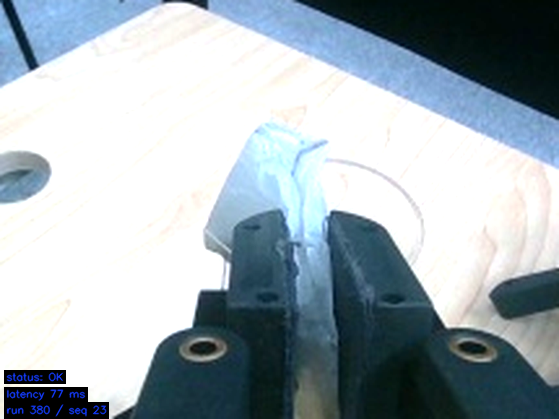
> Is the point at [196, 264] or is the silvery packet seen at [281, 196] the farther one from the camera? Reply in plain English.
I think the point at [196, 264].
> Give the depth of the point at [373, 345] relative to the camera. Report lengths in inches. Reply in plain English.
Approximately 3.1in.
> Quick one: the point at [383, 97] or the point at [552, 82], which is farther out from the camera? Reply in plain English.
I'd go with the point at [552, 82].
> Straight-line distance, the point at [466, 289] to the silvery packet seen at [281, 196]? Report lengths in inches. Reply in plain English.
I'd say 9.5in.
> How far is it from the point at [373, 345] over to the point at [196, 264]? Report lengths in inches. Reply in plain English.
They're about 10.0in apart.
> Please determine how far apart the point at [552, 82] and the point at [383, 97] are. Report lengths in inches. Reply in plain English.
Around 38.7in.
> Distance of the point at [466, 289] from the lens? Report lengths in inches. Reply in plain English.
13.0in.
